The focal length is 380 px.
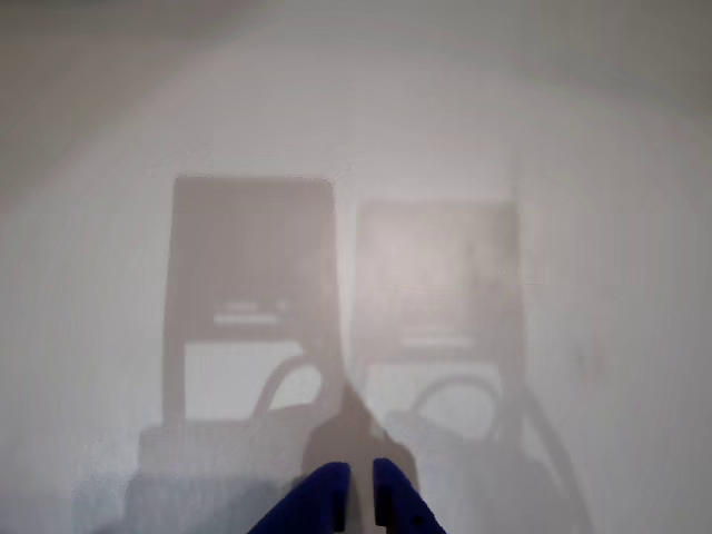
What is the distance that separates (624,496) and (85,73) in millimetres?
209

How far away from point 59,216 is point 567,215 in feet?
0.514

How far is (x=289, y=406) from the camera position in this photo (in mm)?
106

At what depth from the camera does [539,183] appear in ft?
0.416

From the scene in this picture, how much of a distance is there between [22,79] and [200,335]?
10.5 cm

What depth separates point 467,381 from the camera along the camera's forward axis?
11.1 cm

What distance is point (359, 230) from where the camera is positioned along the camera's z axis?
0.391 feet

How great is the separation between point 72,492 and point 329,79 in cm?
14.2

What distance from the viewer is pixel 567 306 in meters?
0.118

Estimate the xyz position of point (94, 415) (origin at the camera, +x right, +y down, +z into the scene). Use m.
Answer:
(-0.070, 0.039, 0.104)

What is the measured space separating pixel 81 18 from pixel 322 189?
0.334 ft

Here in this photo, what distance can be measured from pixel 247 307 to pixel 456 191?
74mm

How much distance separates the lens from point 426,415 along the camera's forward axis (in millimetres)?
108

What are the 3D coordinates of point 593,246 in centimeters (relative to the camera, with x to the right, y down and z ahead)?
(7.5, -0.8, 12.2)

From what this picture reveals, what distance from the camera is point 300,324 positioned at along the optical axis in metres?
0.111

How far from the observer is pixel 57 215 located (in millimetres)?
116

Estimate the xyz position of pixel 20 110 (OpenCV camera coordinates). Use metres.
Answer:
(-0.107, -0.052, 0.122)

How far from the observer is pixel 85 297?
11.1 centimetres
